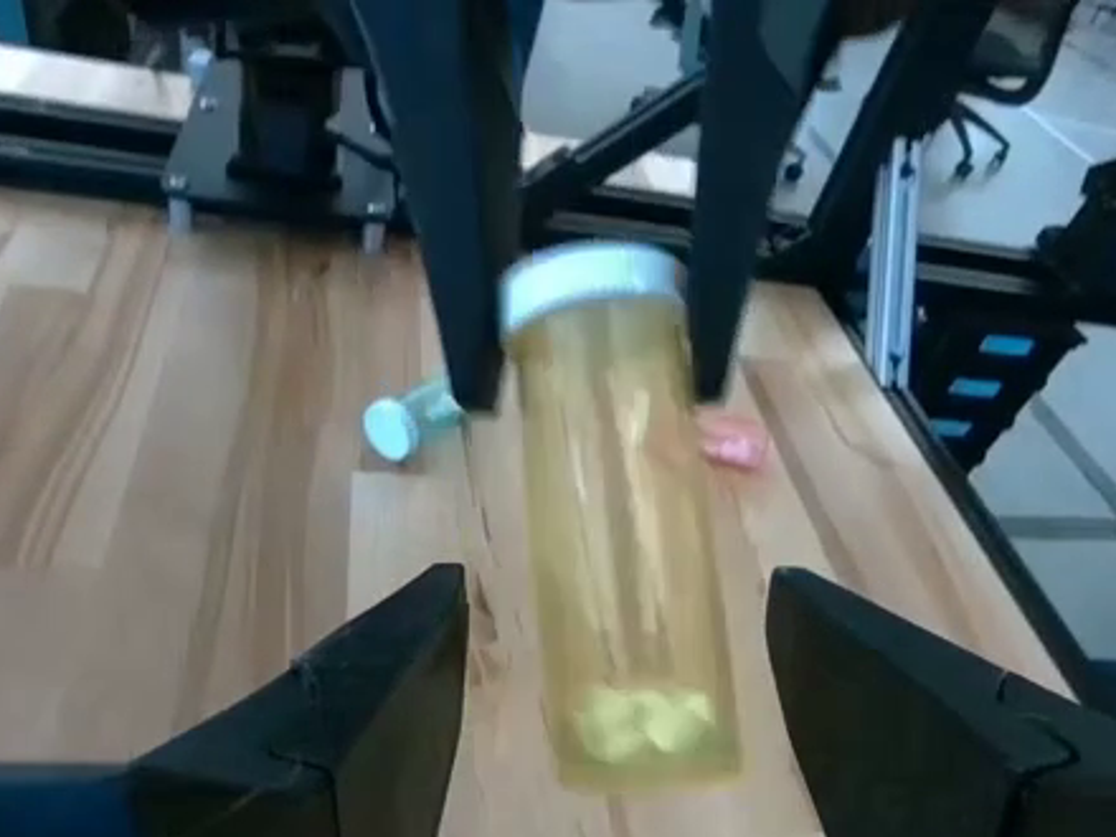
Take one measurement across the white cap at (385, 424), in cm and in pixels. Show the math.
Actual span ~ 2.7 cm
Opposite edges: (368, 407), (413, 452)
Span in pixels = sqrt((413 - 368)**2 + (452 - 407)**2) = 64 px
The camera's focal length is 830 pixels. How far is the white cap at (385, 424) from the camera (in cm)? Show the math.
Distance = focal length * actual span / span in pixels = 830 * 2.7 / 64 = 35.0 cm
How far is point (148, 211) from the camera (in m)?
0.45
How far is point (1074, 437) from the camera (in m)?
2.08
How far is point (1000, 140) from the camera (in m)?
3.33
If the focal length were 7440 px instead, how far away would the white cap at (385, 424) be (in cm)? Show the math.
Distance = focal length * actual span / span in pixels = 7440 * 2.7 / 64 = 313.9 cm
